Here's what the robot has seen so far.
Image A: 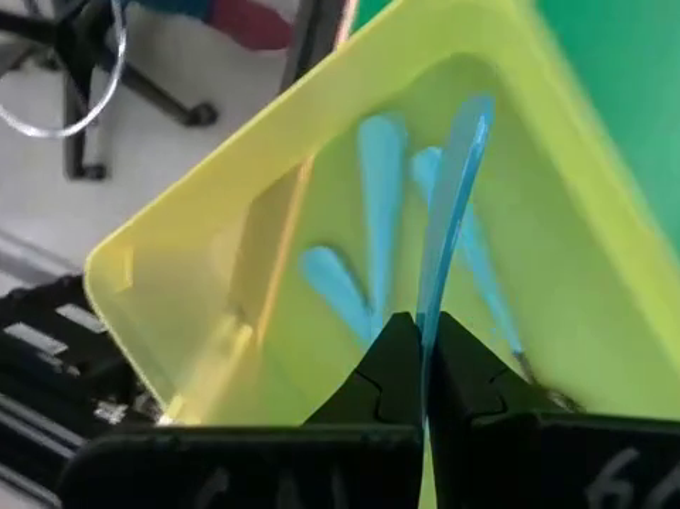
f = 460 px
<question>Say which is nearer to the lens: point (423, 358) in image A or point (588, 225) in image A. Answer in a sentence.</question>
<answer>It looks like point (423, 358) in image A is nearer.</answer>
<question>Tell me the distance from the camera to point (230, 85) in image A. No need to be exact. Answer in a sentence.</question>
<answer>The depth is 110 cm.</answer>
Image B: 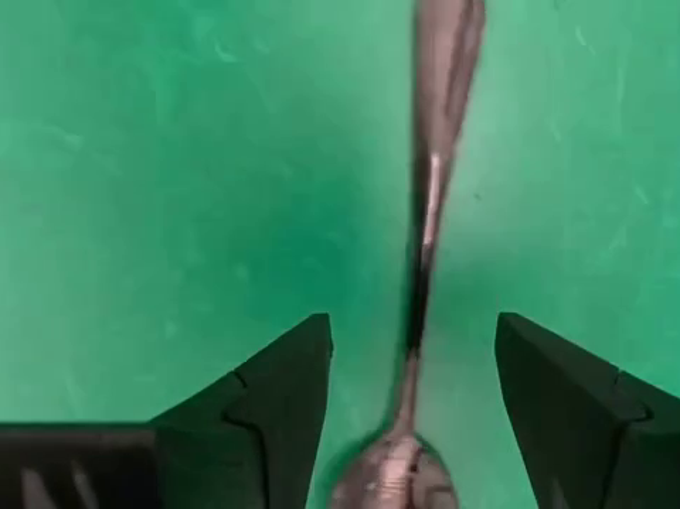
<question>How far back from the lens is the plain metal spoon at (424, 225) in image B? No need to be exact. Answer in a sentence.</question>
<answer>Its depth is about 12 cm.</answer>
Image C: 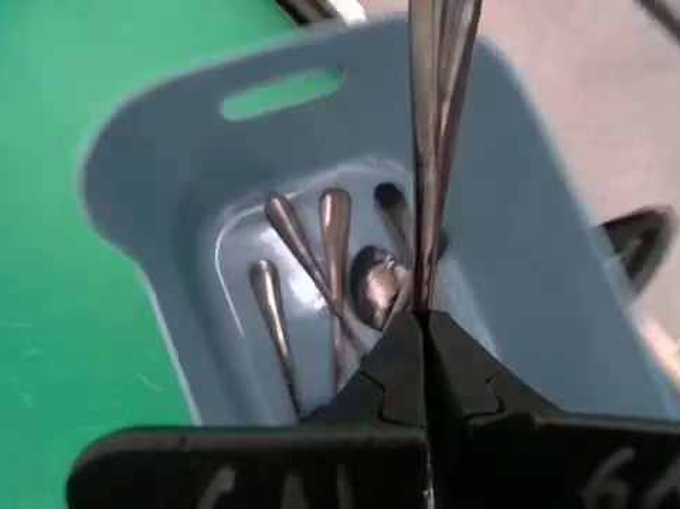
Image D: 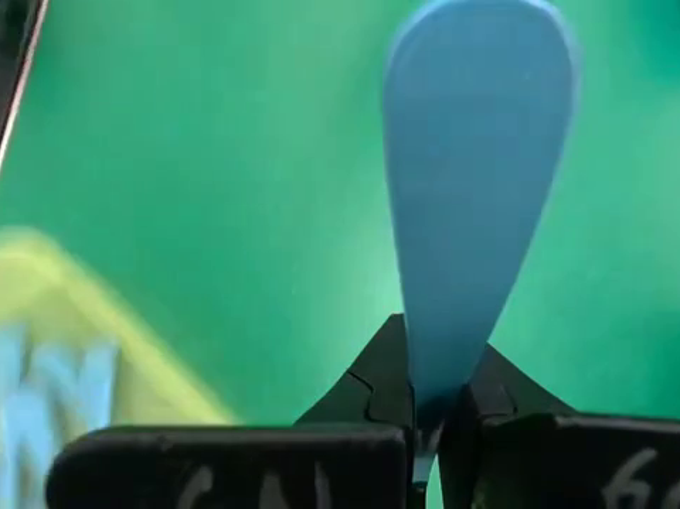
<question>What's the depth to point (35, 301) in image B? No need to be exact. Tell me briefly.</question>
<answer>Looks like 13 cm.</answer>
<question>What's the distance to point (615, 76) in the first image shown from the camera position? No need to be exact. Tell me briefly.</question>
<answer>Roughly 17 cm from the viewpoint.</answer>
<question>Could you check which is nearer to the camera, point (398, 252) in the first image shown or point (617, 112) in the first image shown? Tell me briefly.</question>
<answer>Should be point (617, 112) in the first image shown.</answer>
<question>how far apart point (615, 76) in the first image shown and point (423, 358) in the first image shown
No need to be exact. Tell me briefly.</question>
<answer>~15 cm</answer>
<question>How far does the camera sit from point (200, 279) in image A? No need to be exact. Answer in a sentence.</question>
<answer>I'd estimate 25 cm.</answer>
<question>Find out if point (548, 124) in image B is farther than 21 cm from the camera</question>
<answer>No</answer>
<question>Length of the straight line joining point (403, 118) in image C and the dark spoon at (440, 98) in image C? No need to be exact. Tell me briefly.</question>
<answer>roughly 18 cm</answer>
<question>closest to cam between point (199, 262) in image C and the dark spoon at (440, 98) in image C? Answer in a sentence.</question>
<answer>The nearer one is the dark spoon at (440, 98) in image C.</answer>
